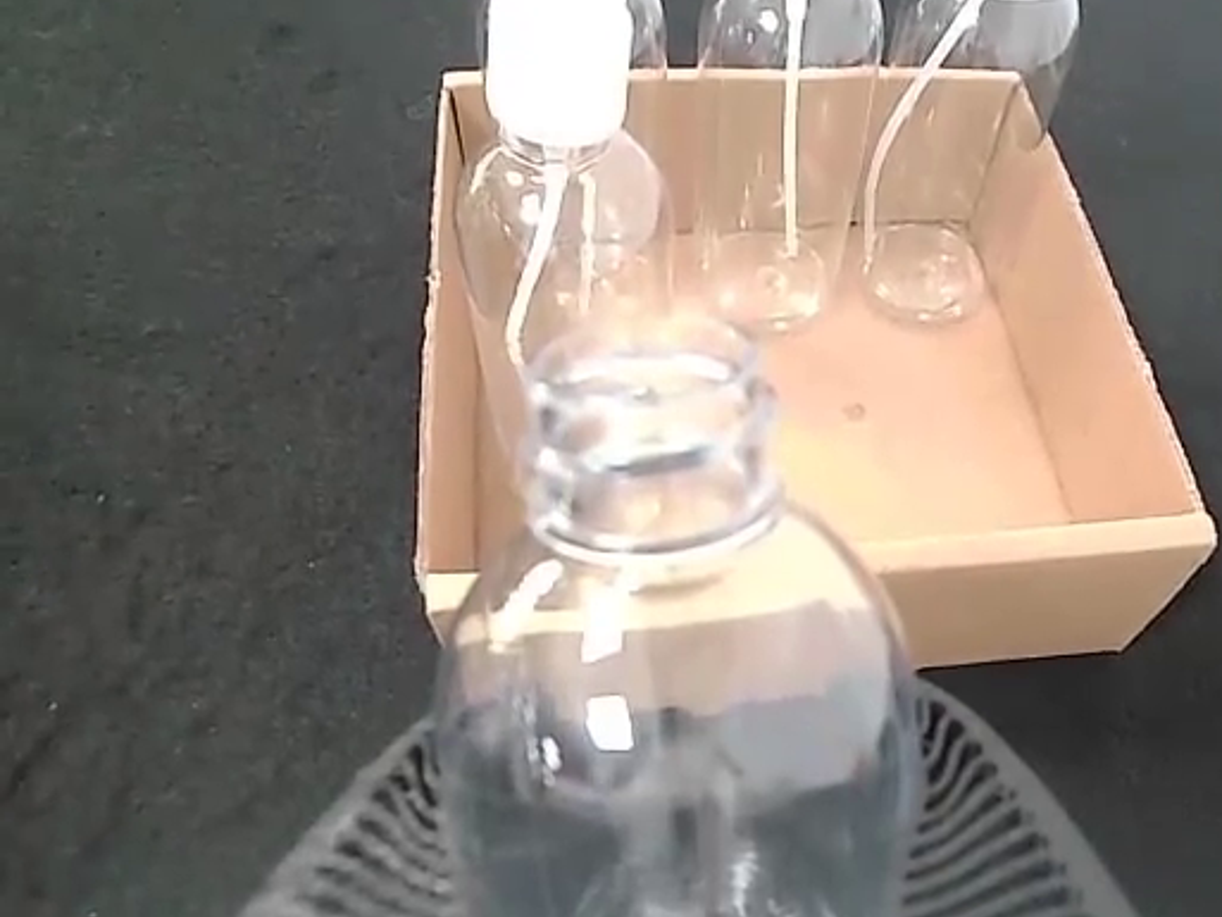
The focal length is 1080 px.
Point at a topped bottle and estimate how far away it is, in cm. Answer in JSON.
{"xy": [987, 27], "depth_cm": 24.0}
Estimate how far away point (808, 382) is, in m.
0.274
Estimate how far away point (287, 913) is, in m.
0.086
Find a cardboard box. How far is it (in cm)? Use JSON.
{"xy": [996, 458], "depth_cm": 26.7}
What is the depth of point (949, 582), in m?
0.206
